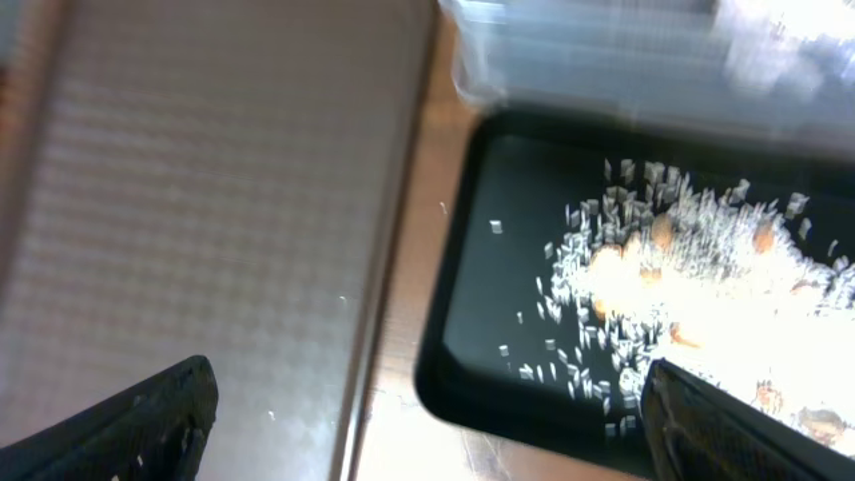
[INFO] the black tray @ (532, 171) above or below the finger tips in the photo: above
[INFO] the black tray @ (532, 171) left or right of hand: right
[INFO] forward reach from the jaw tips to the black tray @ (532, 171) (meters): 0.20
